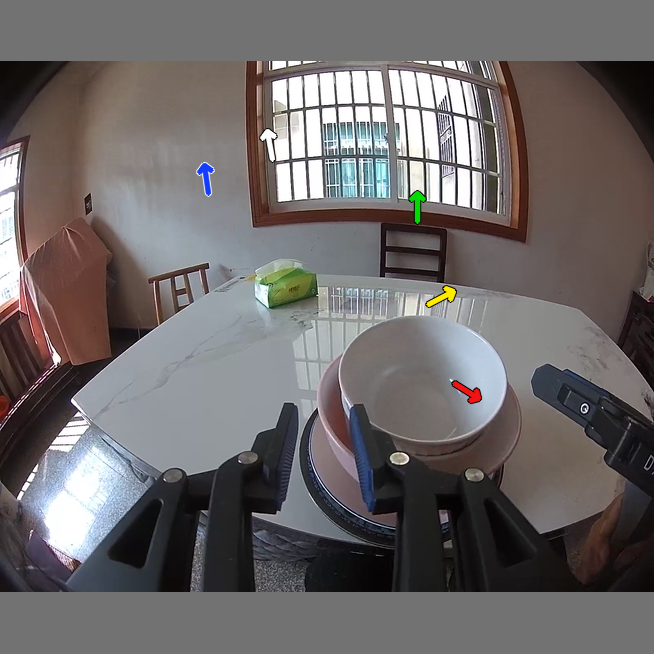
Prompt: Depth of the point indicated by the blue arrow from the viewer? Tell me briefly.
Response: 1.088 m.

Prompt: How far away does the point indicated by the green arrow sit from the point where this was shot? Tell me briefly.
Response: 1.145 m or so.

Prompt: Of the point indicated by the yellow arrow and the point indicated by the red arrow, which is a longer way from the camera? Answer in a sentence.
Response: The point indicated by the yellow arrow lies farther out.

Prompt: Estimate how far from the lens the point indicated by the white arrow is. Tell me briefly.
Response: About 1.050 m from the camera.

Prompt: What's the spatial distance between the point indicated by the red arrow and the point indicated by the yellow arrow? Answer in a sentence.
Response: The distance is about 0.582 m.

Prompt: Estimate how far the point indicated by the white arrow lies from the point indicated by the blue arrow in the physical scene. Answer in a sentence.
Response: I'd say 0.422 m.

